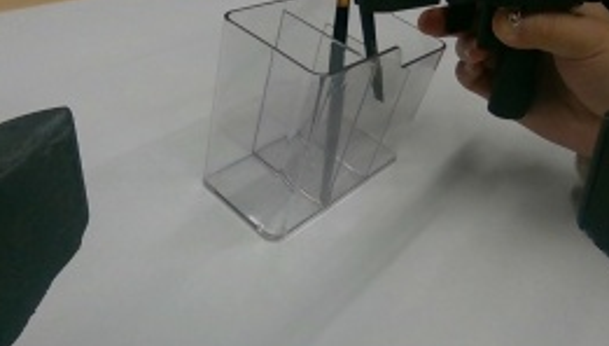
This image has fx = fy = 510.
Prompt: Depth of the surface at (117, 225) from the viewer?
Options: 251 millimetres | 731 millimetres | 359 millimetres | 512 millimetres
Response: 251 millimetres

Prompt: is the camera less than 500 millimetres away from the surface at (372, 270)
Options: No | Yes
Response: Yes

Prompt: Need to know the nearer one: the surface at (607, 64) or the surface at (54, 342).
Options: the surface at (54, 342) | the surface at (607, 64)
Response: the surface at (54, 342)

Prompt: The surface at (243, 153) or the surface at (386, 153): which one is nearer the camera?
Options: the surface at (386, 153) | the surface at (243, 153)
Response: the surface at (243, 153)

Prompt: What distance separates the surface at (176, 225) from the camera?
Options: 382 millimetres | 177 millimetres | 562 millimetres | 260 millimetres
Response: 260 millimetres

